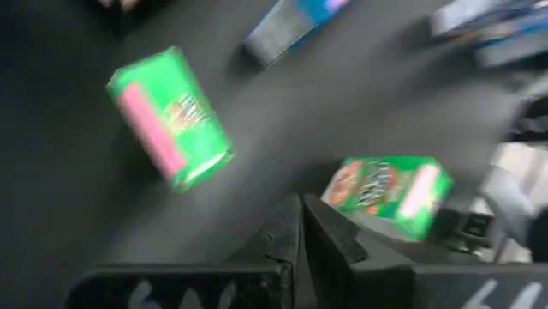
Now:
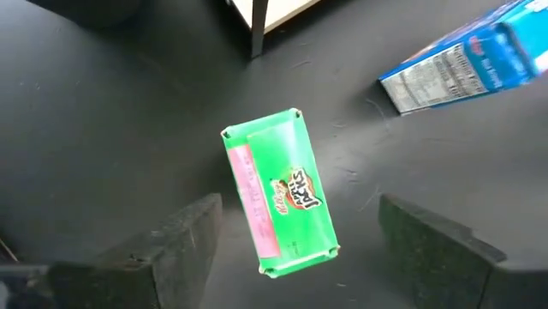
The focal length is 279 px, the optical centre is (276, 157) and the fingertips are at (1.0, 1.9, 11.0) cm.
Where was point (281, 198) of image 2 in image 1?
[177, 118]
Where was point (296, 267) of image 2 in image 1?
[205, 173]
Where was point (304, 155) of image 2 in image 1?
[188, 84]
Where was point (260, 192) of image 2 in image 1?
[159, 116]
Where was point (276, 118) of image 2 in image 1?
[157, 57]
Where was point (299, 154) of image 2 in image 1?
[184, 83]
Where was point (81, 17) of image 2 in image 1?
out of view
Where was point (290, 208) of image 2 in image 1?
[186, 124]
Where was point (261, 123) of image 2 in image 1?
[145, 62]
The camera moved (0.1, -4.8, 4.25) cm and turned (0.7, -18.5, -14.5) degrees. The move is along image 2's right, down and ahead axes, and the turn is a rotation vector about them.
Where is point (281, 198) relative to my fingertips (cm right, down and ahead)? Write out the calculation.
Same point in image 1: (177, 118)
Lens distortion: small
With the camera's turn undone = (177, 118) rotated by (-0.7, 18.5, 14.5) degrees = (282, 112)
Parallax in y = 112 - 198 = -86 px
Pixels from centre = 112 - 157 = -45 px
Depth = (focal length * move down - pixels from centre * move ahead) / parallax = (279 * (-4.8) - (-45) * 4.25) / (-86) = (-1339.2 - (-191.25)) / (-86) = -1147.95 / (-86) = 13.3 cm
Right of the camera = (x - centre x) * depth / focal length = (281 - 276) * 13.3 / 279 = 0.2 cm
Down from the camera = (y - centre y) * depth / focal length = (198 - 157) * 13.3 / 279 = 2.0 cm
Offset = (right, down, depth) - fingertips = (0.2, 2.0, 13.3) - (1.0, 1.9, 11.0) = (-0.8, 0.1, 2.3) cm
Is that point where the fingertips would close? no
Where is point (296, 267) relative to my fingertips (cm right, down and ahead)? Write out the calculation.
Same point in image 1: (205, 173)
Lens distortion: small
With the camera's turn undone = (205, 173) rotated by (-0.7, 18.5, 14.5) degrees = (294, 169)
Parallax in y = 169 - 267 = -98 px
Pixels from centre = 169 - 157 = 12 px
Depth = (focal length * move down - pixels from centre * move ahead) / parallax = (279 * (-4.8) - 12 * 4.25) / (-98) = (-1339.2 - 51) / (-98) = -1390.2 / (-98) = 14.2 cm
Right of the camera = (x - centre x) * depth / focal length = (296 - 276) * 14.2 / 279 = 1.0 cm
Down from the camera = (y - centre y) * depth / focal length = (267 - 157) * 14.2 / 279 = 5.6 cm
Offset = (right, down, depth) - fingertips = (1.0, 5.6, 14.2) - (1.0, 1.9, 11.0) = (0.0, 3.7, 3.2) cm
Is that point where the fingertips would close? no
